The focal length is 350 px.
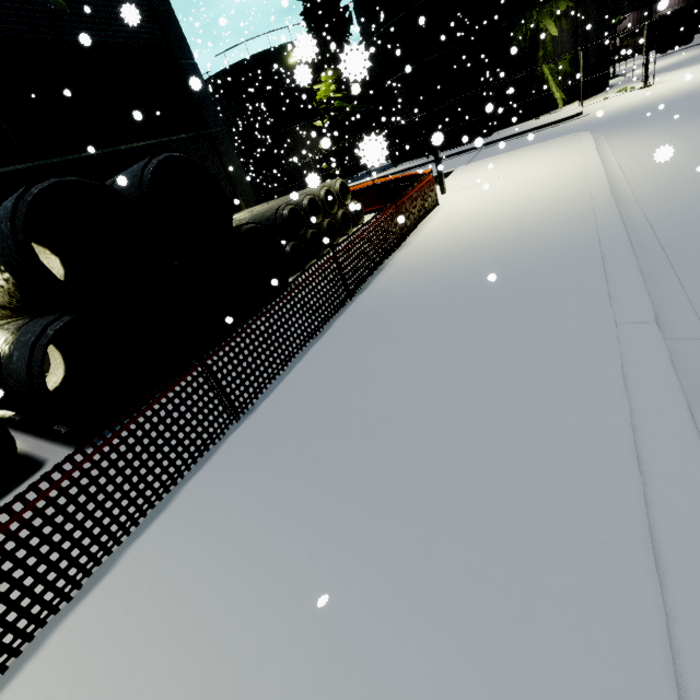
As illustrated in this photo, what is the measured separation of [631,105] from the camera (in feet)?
57.2

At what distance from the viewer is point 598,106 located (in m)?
20.2

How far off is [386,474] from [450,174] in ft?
58.0

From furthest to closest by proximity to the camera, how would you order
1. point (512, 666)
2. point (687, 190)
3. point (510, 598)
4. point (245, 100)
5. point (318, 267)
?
point (245, 100) > point (687, 190) > point (318, 267) > point (510, 598) > point (512, 666)

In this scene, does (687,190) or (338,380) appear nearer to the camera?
(338,380)

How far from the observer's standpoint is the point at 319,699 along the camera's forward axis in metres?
1.93

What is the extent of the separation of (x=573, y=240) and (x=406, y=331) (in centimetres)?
343

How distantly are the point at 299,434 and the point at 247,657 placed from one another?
1.97 metres

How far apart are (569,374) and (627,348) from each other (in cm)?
62

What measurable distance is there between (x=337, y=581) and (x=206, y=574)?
3.79 ft

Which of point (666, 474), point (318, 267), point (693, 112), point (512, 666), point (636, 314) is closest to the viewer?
point (512, 666)

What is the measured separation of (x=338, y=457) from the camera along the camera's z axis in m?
3.42

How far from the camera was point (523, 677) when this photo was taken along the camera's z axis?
69.2 inches

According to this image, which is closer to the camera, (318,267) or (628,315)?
(628,315)

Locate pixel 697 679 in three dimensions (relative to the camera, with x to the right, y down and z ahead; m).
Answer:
(1.53, 1.46, 1.55)

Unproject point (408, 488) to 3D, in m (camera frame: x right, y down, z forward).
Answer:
(0.48, 1.14, 2.88)

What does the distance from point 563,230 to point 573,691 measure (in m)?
6.66

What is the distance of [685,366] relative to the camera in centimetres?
322

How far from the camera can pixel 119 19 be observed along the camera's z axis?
12039 millimetres

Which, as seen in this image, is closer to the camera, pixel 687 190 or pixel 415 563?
pixel 415 563

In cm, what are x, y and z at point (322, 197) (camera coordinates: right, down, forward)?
(-93, -509, 1167)

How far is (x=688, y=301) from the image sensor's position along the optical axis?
156 inches

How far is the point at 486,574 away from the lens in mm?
2191
